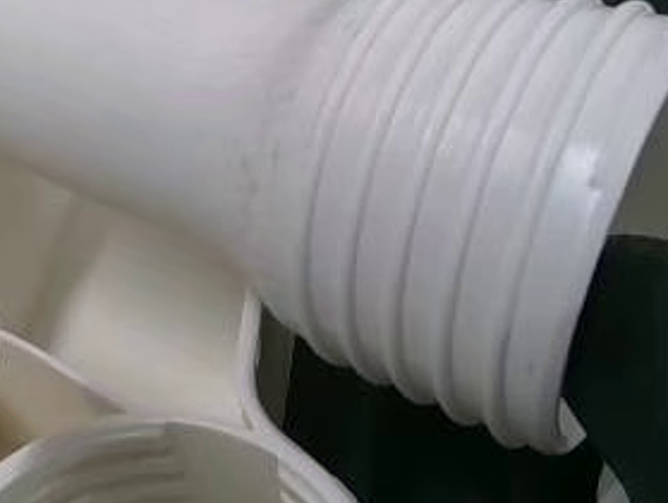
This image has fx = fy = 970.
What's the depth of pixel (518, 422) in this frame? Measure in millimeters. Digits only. 98
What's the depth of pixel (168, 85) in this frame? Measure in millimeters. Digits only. 114
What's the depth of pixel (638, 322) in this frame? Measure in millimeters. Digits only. 85
